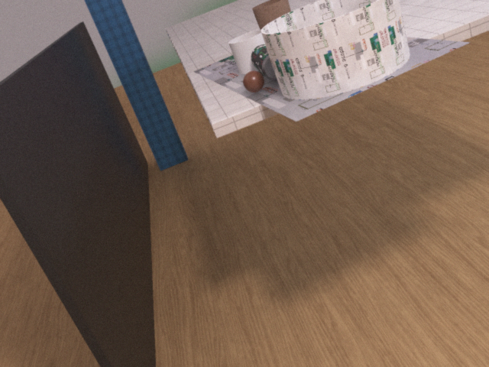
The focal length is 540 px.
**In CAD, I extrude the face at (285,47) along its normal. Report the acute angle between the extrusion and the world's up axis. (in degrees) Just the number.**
89

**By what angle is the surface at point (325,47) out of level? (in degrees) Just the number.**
90

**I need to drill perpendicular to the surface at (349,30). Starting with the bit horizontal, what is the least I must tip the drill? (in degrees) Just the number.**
0

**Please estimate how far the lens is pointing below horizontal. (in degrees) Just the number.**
23

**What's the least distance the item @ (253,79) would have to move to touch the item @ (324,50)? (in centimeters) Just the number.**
4

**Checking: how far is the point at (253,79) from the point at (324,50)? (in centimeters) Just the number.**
21

